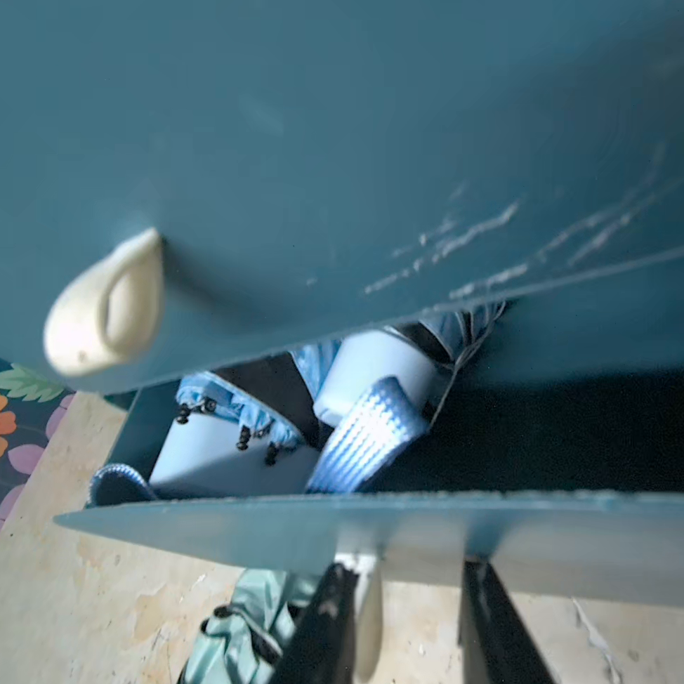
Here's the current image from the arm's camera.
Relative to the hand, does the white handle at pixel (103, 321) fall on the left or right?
Easy: left.

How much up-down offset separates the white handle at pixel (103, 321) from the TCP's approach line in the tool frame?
Just 6 centimetres up.

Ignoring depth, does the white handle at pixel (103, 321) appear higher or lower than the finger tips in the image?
The white handle at pixel (103, 321) is higher in the image.

